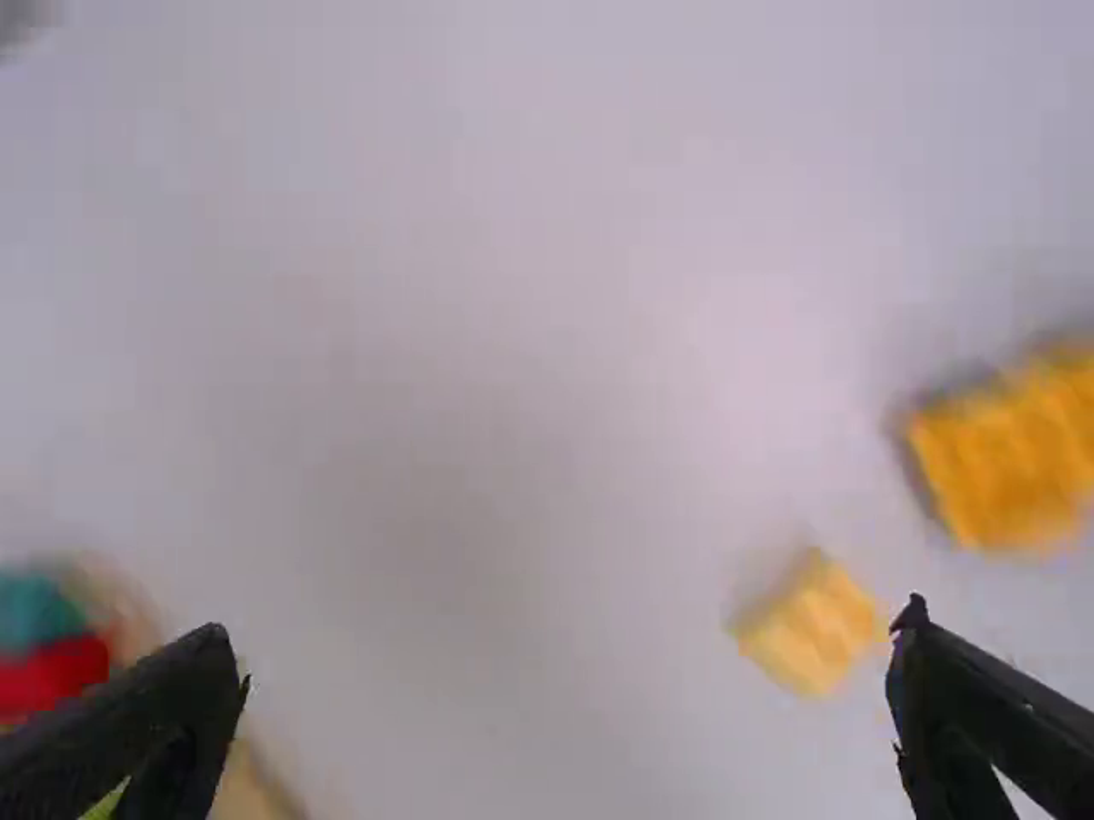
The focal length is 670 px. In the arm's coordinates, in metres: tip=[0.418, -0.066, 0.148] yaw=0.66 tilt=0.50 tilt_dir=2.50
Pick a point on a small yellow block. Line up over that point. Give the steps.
Small yellow block: pixel (811, 631)
Where the gripper would land: (625, 511)
Gap right in the image ≈ 0.074 m
Gap up in the image ≈ -0.047 m
Image right, in the arm's axes = (cos(yaw), sin(yaw)) = (cos(0.66), sin(0.66)) = (0.790, 0.613)
Image up, in the arm's axes = (-sin(yaw), cos(yaw)) = (-0.613, 0.790)
Move = gap right × image right + gap up × image up = 0.074 × (0.790, 0.613) + (-0.047) × (-0.613, 0.790) = (0.087, 0.008) m
Target = tip + move = (0.418, -0.066) + (0.087, 0.008) = (0.505, -0.058) m
Distance to move = √(0.087² + 0.008²) = 0.087 m
Lined up already (within 0.02 m)? 0.087 ≥ 0.02, so no
